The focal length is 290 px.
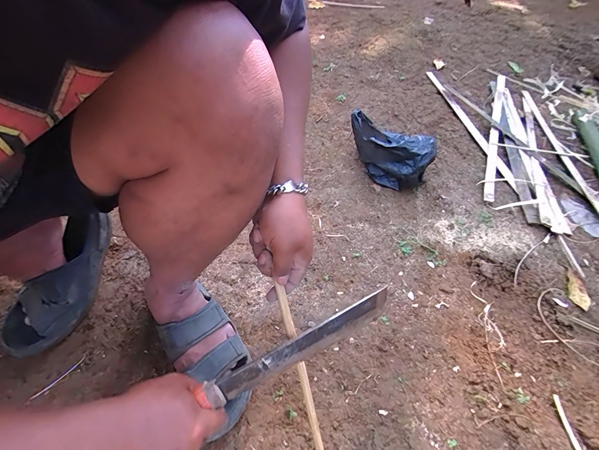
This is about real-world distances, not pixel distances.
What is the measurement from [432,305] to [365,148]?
0.406 m

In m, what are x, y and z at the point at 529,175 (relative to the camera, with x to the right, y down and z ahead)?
(0.638, -0.137, 0.800)

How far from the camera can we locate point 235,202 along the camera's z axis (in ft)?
0.904

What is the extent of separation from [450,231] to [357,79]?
2.337ft

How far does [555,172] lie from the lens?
0.820 m

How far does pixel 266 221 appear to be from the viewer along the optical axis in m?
0.330

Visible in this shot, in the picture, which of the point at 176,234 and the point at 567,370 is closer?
the point at 176,234

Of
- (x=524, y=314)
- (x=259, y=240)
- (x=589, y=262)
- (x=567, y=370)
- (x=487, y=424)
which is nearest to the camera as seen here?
(x=259, y=240)

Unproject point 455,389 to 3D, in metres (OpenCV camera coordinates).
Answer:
(0.256, 0.271, 0.476)

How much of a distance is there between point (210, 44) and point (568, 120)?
1.277 meters

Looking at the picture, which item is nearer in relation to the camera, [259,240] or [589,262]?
[259,240]

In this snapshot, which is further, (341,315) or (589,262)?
(589,262)

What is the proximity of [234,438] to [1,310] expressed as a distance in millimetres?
476

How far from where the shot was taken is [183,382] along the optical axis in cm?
33.7

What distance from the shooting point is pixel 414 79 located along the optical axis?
1.090 m

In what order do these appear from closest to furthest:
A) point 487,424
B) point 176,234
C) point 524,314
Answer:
point 176,234 → point 487,424 → point 524,314

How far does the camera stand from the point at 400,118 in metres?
0.953

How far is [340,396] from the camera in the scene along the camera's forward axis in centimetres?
46.5

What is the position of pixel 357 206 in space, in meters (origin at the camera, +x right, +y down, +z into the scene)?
(0.143, -0.044, 0.712)

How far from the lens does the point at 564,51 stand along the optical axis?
4.603 ft

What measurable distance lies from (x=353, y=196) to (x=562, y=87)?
1.093 m

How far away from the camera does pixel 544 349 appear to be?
0.529 meters

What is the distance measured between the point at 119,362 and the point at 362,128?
2.311 ft
